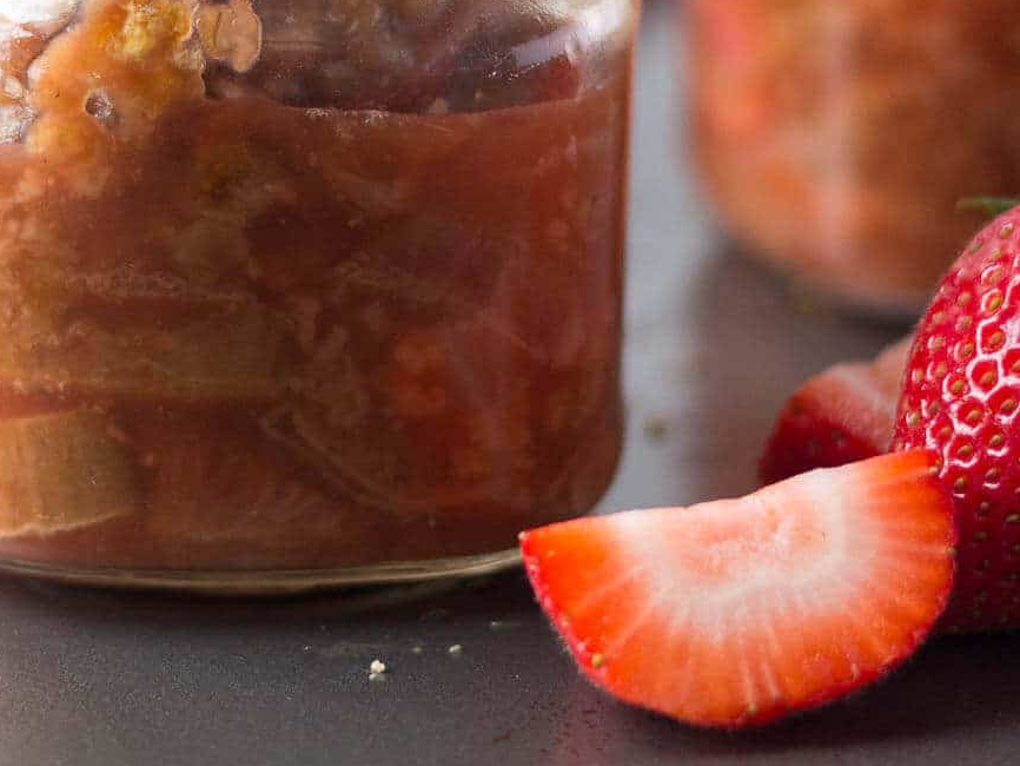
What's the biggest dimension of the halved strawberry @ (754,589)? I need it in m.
Around 0.035 m long.
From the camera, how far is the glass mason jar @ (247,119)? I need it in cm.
About 37.7 cm.
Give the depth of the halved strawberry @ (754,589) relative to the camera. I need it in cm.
That's 37.3 cm.
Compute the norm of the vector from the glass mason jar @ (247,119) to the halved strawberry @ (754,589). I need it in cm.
6.0 cm or so.
